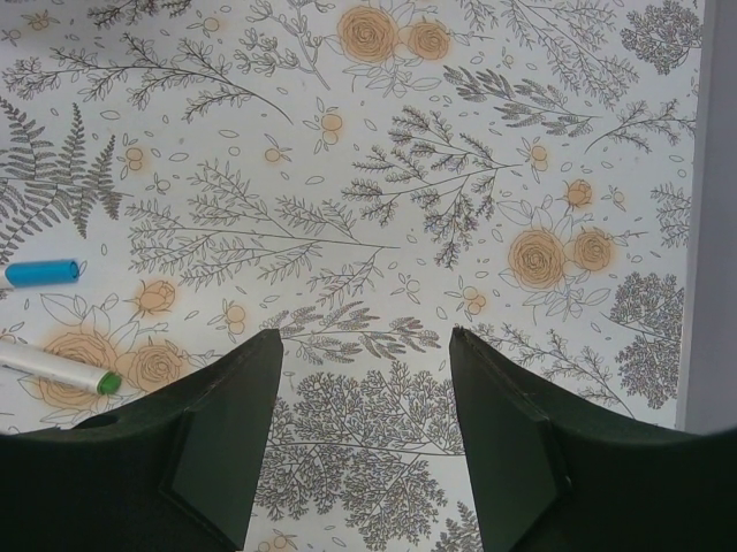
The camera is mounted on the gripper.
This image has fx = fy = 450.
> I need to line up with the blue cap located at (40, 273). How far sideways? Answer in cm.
left 17.3
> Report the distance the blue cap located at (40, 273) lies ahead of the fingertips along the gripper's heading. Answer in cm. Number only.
7.3
